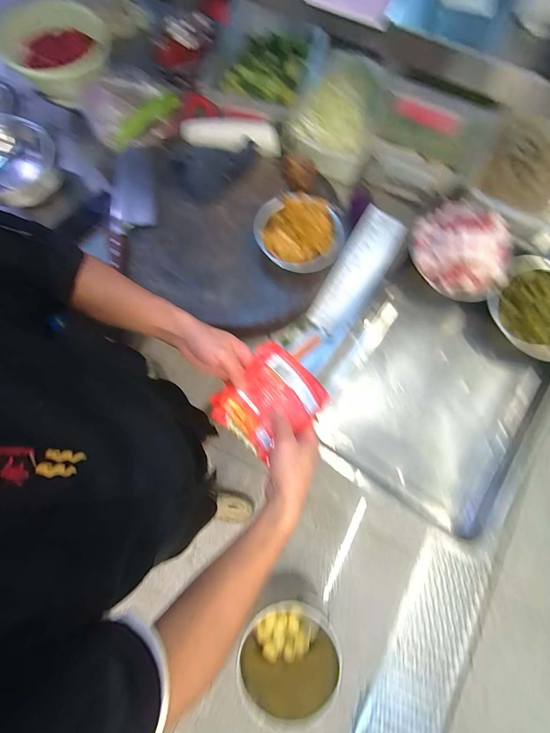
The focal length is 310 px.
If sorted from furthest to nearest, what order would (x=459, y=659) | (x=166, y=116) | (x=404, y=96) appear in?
(x=459, y=659) > (x=166, y=116) > (x=404, y=96)

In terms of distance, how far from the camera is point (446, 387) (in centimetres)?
63.0

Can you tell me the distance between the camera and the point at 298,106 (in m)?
0.693

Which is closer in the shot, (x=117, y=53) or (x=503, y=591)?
(x=117, y=53)

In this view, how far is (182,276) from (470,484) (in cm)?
67.8

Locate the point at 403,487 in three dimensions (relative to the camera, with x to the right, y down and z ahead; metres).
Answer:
(0.234, 0.220, 0.567)

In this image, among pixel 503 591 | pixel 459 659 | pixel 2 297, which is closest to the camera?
pixel 2 297

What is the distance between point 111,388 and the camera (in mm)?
381

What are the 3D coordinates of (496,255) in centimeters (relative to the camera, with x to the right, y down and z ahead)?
(41.0, -20.5, 57.6)

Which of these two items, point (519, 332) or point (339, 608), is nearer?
point (519, 332)

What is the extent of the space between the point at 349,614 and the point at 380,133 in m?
1.782

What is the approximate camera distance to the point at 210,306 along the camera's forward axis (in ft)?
1.983

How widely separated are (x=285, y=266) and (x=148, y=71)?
2.050ft

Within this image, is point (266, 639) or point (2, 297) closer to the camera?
point (2, 297)

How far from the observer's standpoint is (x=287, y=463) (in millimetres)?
380

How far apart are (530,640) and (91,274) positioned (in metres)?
2.061

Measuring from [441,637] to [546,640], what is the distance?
1.460ft

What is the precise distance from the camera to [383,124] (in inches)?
24.86

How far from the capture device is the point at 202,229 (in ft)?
2.082

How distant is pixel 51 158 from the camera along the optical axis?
0.721m

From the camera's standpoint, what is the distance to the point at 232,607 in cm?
31.0

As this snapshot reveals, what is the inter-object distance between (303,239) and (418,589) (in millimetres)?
1525

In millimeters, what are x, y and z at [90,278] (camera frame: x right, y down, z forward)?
(-247, -119, 418)
